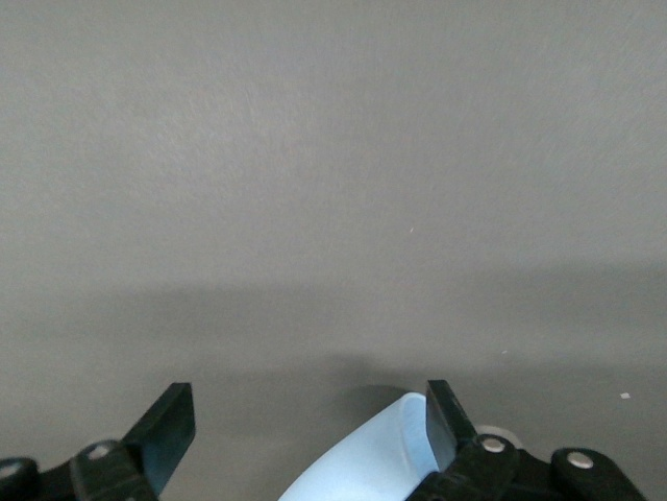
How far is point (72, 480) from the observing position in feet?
0.315

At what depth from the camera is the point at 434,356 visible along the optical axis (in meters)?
0.231

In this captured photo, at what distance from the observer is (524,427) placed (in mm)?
227

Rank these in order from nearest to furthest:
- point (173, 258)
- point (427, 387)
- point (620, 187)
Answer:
point (427, 387) < point (620, 187) < point (173, 258)

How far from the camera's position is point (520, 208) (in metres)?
0.212

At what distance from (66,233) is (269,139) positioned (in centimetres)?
15.5

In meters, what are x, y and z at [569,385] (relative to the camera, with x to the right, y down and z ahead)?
(0.127, 0.071, 0.219)

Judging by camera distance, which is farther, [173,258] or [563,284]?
[173,258]

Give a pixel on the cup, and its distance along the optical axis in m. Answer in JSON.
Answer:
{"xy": [365, 464], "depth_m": 0.182}

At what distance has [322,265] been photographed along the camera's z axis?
23.7 centimetres

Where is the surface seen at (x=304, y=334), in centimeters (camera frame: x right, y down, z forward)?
(-1.9, 4.8, 24.5)

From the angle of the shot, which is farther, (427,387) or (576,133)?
(576,133)

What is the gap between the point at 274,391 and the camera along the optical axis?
254mm

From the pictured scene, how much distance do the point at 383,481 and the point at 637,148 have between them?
0.200 metres

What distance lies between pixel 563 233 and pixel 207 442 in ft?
0.827

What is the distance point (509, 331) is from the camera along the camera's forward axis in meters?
0.222

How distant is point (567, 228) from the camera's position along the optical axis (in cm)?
20.9

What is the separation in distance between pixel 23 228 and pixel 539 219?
0.326 m
